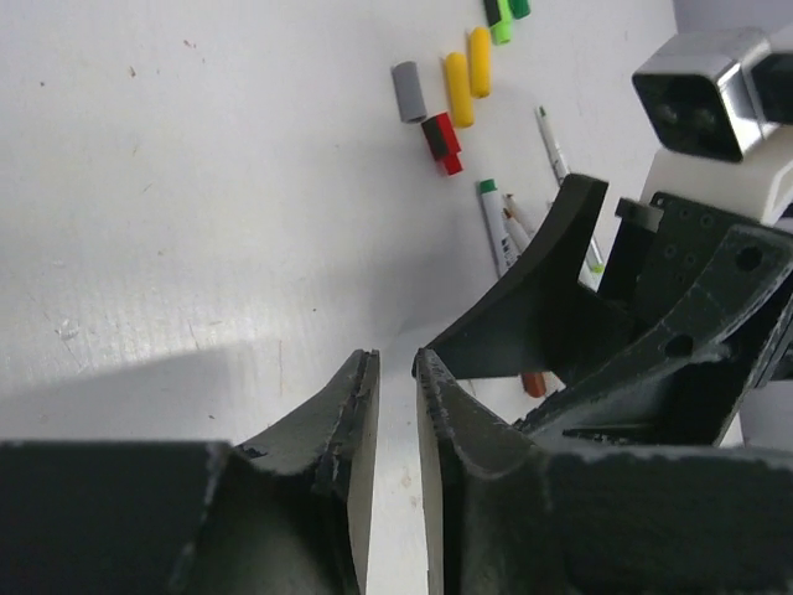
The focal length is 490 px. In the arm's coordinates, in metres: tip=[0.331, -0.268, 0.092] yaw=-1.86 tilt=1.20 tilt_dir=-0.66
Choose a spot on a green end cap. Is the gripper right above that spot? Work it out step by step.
Green end cap: pixel (488, 185)
Where the gripper would land: (278, 368)
Gap right in the picture ≈ 0.129 m
Gap up in the picture ≈ 0.116 m
Picture right, in the arm's axes = (cos(yaw), sin(yaw)) = (cos(-1.86), sin(-1.86)) = (-0.285, -0.958)
Picture up, in the arm's axes = (-sin(yaw), cos(yaw)) = (0.958, -0.285)
Move = gap right × picture right + gap up × picture up = 0.129 × (-0.285, -0.958) + 0.116 × (0.958, -0.285) = (0.074, -0.157) m
Target = tip + move = (0.331, -0.268) + (0.074, -0.157) = (0.405, -0.425) m
Distance to move = √(0.074² + (-0.157)²) = 0.174 m
Lined up (within 0.02 m)? 0.174 ≥ 0.02, so no
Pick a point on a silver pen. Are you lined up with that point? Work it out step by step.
Silver pen: pixel (554, 151)
Where the gripper would land: (278, 368)
Gap right in the picture ≈ 0.209 m
Gap up in the picture ≈ 0.167 m
Picture right, in the arm's axes = (cos(yaw), sin(yaw)) = (cos(-1.86), sin(-1.86)) = (-0.285, -0.958)
Picture up, in the arm's axes = (-sin(yaw), cos(yaw)) = (0.958, -0.285)
Move = gap right × picture right + gap up × picture up = 0.209 × (-0.285, -0.958) + 0.167 × (0.958, -0.285) = (0.100, -0.248) m
Target = tip + move = (0.331, -0.268) + (0.100, -0.248) = (0.431, -0.516) m
Distance to move = √(0.100² + (-0.248)²) = 0.267 m
Lined up (within 0.02 m)? 0.267 ≥ 0.02, so no
